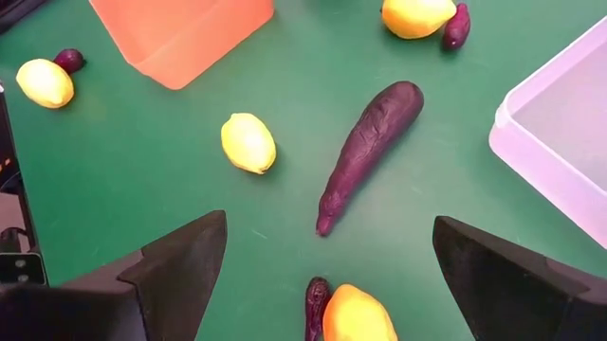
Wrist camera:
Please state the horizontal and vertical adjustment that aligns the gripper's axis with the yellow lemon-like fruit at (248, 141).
The sideways and vertical offset from the gripper's axis to the yellow lemon-like fruit at (248, 141) is 0.066 metres left and 0.020 metres down.
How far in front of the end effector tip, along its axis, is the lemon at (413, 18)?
0.242 metres along the approach axis.
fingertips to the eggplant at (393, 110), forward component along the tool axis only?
Roughly 0.182 metres ahead of the tips.
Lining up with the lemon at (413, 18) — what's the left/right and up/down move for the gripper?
0.097 metres right and 0.092 metres up to line up with the lemon at (413, 18).
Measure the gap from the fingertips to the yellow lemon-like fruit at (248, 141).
roughly 0.202 metres
